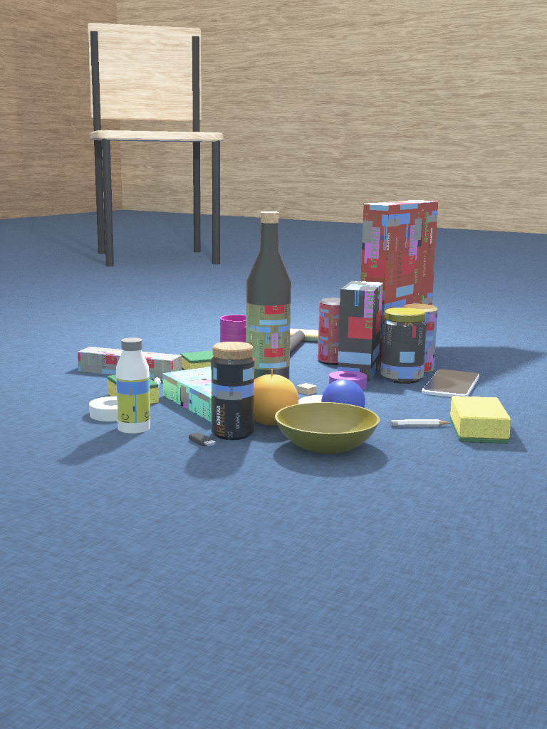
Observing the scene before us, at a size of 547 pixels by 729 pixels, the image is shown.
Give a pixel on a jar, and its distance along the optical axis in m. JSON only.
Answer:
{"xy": [403, 345], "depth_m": 1.506}

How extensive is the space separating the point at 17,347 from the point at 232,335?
0.46 meters

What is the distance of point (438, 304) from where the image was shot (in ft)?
7.67

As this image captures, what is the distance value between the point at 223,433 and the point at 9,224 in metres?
3.71

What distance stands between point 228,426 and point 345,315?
41.0cm

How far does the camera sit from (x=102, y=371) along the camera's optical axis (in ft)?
5.12

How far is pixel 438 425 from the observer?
128.7cm

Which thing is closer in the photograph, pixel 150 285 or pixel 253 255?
pixel 150 285

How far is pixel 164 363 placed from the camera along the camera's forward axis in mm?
1518

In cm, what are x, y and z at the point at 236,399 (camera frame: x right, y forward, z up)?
(-5.1, 119.8, -4.9)

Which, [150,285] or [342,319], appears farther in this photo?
[150,285]

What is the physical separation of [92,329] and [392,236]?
2.424 feet

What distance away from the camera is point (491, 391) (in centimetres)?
148.4

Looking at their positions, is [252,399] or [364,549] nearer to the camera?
[364,549]

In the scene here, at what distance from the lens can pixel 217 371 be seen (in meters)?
1.20

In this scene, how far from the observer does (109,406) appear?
1.30m

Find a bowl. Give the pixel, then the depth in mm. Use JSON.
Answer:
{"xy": [327, 423], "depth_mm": 1248}

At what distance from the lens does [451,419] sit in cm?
131.3

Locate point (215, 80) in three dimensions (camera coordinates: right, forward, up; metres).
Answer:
(-0.356, 5.250, 1.745)
